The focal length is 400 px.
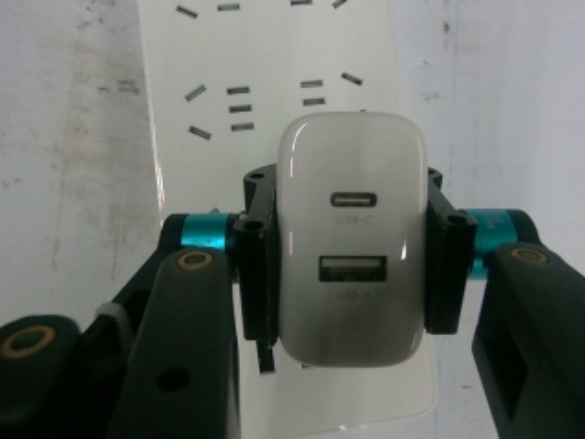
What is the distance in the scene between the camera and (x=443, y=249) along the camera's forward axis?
85mm

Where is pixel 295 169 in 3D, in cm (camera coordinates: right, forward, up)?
(0.1, 9.5, 1.2)

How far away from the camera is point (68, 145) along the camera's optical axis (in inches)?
6.38

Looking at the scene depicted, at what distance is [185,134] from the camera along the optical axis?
135 mm

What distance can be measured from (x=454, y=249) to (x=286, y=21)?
100mm

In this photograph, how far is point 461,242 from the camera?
83 millimetres

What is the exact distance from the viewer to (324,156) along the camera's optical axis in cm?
9.5

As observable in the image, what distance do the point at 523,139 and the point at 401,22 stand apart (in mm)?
75

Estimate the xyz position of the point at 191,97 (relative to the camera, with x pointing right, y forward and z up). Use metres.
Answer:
(-0.034, 0.136, 0.041)

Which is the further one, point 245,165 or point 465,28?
point 465,28

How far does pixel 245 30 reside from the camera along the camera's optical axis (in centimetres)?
13.8

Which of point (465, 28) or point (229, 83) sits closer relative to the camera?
point (229, 83)

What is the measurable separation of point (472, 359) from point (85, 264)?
16.4 cm

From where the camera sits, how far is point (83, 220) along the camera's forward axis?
6.33 inches

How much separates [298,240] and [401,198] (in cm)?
2.6

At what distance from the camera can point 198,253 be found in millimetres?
80

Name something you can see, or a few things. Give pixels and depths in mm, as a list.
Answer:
- white USB charger (351,238): 93 mm
